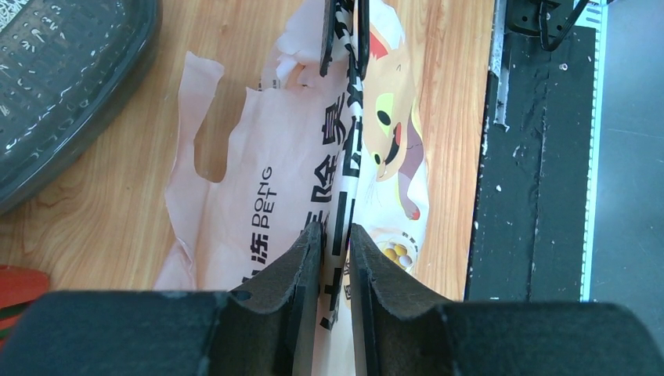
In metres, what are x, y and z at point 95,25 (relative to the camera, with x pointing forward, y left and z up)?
(0.219, 0.159, 0.108)

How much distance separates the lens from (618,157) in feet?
1.16

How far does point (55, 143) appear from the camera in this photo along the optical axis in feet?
0.72

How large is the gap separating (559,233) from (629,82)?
0.623 ft

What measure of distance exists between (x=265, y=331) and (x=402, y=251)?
0.511ft

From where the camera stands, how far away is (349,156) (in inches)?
5.49

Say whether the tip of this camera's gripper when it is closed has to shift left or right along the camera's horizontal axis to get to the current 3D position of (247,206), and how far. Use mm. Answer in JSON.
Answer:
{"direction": "left", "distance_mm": 47}

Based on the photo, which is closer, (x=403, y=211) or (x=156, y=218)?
(x=403, y=211)

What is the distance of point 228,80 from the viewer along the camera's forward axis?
0.998ft

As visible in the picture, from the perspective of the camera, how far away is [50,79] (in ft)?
0.70

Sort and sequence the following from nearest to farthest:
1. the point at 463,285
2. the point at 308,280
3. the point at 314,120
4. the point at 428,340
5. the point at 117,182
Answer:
the point at 428,340, the point at 308,280, the point at 314,120, the point at 117,182, the point at 463,285

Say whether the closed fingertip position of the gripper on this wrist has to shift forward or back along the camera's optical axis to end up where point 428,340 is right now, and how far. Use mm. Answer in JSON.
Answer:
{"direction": "back", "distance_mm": 113}

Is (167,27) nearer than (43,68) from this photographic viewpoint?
No

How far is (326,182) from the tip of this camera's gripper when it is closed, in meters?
0.02

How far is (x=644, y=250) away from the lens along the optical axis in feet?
1.14

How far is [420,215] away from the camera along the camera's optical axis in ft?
0.71

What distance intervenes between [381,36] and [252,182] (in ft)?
0.35

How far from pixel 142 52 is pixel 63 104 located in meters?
0.06

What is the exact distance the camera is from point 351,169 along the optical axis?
5.49 inches

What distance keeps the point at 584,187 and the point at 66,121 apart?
0.45m

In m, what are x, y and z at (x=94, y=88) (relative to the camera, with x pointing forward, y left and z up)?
(0.223, 0.162, 0.069)

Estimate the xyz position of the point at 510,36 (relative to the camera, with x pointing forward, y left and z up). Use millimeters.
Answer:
(351, -180, 162)

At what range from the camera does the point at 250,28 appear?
0.31m

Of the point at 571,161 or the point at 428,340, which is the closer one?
the point at 428,340

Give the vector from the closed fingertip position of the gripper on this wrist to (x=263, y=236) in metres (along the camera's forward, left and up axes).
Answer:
(0.023, 0.036, -0.006)

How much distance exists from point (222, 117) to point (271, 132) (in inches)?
5.59

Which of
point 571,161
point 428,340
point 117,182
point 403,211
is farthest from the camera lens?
point 571,161
